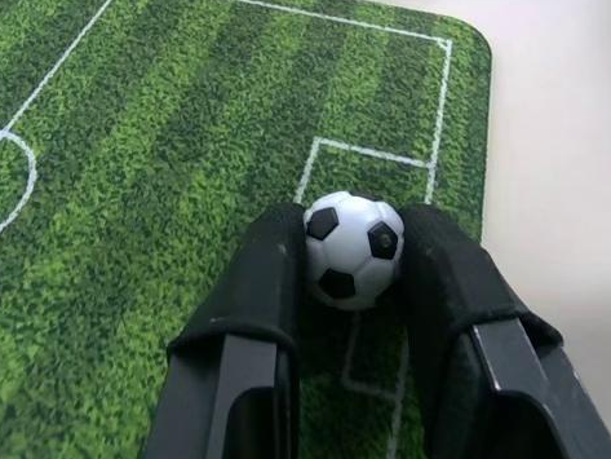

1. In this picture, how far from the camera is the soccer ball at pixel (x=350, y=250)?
0.089 meters
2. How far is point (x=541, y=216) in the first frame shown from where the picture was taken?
0.113 meters
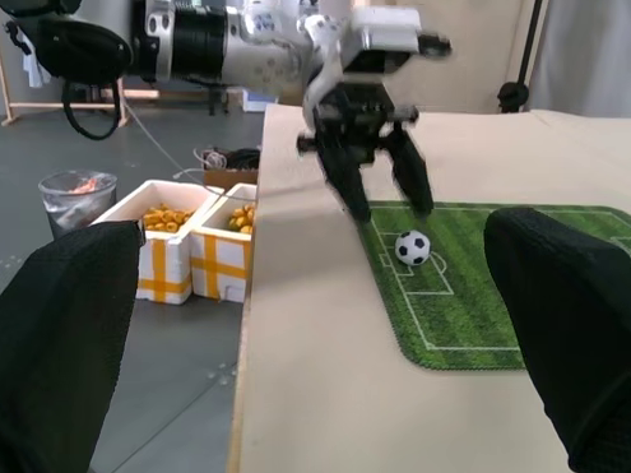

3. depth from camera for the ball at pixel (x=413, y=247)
0.312 meters
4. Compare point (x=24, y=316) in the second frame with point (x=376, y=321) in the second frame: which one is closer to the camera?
point (x=24, y=316) in the second frame
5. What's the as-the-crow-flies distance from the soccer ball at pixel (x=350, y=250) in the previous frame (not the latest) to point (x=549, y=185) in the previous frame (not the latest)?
0.059 meters
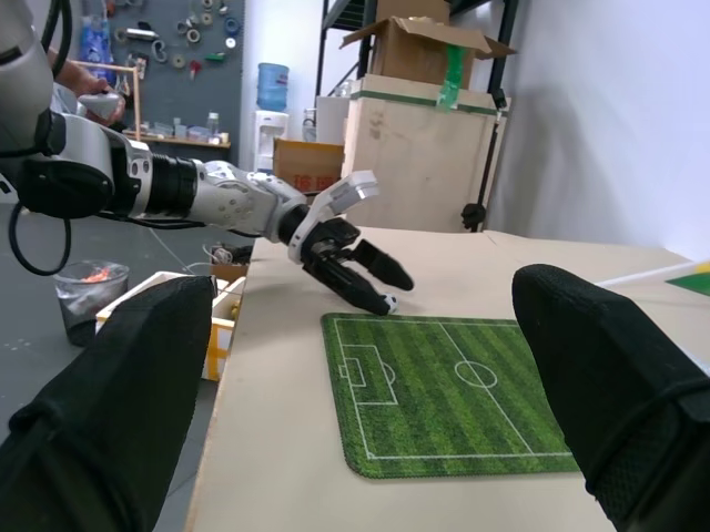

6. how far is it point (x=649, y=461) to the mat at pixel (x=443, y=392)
0.259 meters
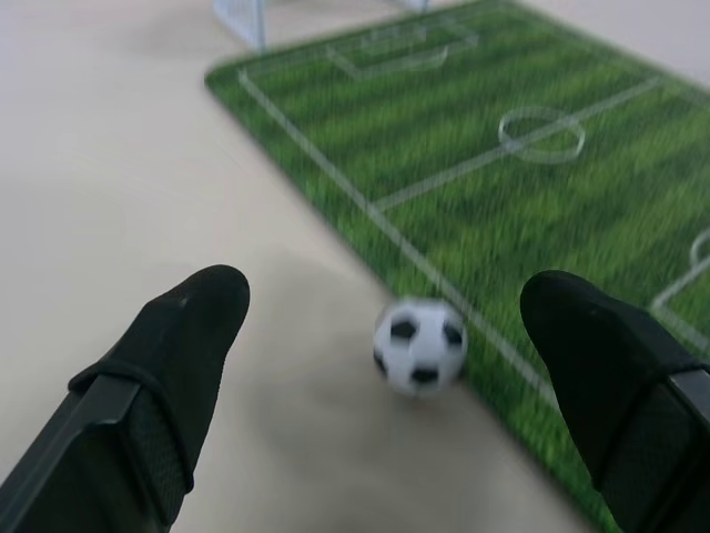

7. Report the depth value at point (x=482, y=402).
0.102 meters
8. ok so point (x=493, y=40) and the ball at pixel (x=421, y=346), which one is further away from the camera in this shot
point (x=493, y=40)
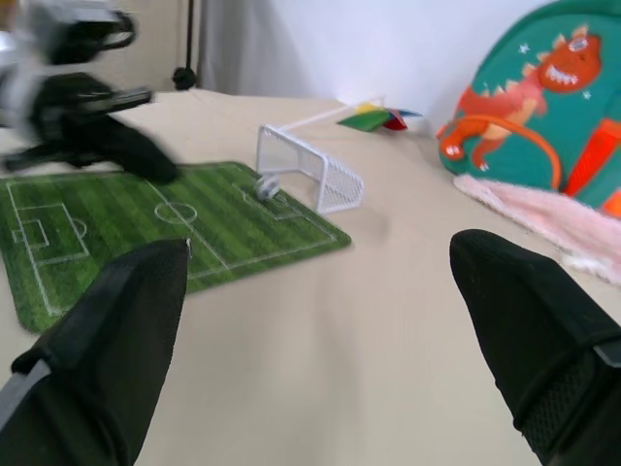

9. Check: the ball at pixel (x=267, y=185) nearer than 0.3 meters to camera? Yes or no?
no
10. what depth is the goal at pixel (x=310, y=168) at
0.455 meters
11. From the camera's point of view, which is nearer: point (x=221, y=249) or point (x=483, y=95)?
point (x=221, y=249)
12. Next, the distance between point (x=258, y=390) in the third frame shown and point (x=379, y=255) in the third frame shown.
0.218 meters
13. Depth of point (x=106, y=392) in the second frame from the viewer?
0.081 meters
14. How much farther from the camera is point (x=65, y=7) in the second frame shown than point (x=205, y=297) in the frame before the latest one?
0.208 meters
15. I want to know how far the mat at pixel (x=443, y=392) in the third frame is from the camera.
0.311 meters
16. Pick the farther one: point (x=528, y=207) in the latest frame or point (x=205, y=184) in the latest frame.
point (x=528, y=207) in the latest frame
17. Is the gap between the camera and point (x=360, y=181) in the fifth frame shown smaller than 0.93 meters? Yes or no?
yes
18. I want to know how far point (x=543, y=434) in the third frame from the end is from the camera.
0.279 meters
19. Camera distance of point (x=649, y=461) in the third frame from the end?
0.061 meters
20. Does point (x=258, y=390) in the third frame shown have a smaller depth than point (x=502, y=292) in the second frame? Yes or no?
no
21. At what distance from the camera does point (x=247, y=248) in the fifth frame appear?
0.281 meters
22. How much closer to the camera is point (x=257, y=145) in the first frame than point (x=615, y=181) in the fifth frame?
0.303 meters
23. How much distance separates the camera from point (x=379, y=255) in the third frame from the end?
0.466 meters
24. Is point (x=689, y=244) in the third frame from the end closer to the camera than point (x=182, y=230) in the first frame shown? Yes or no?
no
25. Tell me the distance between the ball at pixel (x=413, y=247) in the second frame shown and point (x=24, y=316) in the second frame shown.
0.269 meters
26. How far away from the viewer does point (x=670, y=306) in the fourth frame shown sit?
0.122 meters
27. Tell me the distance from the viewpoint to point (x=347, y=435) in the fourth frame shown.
0.096 meters
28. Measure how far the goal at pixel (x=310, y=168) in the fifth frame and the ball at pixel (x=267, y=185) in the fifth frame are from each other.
0.103 meters
